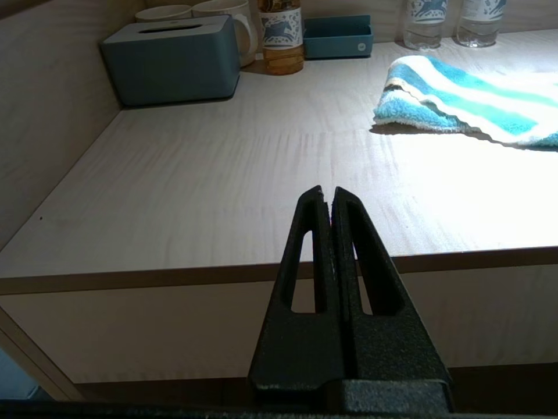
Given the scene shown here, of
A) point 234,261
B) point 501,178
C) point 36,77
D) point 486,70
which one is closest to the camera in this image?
point 234,261

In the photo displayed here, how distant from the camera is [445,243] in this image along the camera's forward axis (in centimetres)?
28.0

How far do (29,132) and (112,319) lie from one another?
0.199 meters

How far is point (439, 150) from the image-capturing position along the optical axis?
0.382 m

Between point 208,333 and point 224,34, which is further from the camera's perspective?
point 224,34

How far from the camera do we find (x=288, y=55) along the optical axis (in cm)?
57.9

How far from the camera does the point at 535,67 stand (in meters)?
0.530

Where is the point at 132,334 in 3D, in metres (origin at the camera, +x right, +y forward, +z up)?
(-0.132, 0.343, -0.114)

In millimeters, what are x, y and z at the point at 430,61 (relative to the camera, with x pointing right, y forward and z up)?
(189, 462, 184)

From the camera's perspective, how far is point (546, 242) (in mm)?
269

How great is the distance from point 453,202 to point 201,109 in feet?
1.158

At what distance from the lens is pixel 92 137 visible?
47.7cm

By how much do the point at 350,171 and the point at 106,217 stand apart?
0.234 m

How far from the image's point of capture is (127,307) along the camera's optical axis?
0.317 metres

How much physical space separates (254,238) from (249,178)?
88mm

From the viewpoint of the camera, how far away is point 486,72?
1.746ft

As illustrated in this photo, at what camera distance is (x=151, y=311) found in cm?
32.0

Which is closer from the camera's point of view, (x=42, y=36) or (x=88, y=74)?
(x=42, y=36)

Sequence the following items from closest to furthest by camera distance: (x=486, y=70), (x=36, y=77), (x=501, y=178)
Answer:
(x=501, y=178), (x=36, y=77), (x=486, y=70)

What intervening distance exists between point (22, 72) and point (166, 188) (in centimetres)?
17.2

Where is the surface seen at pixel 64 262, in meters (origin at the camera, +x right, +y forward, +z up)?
(-0.172, 0.307, -0.043)

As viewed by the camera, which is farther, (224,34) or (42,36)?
(224,34)

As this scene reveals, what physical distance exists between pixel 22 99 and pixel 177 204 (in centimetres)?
17.8
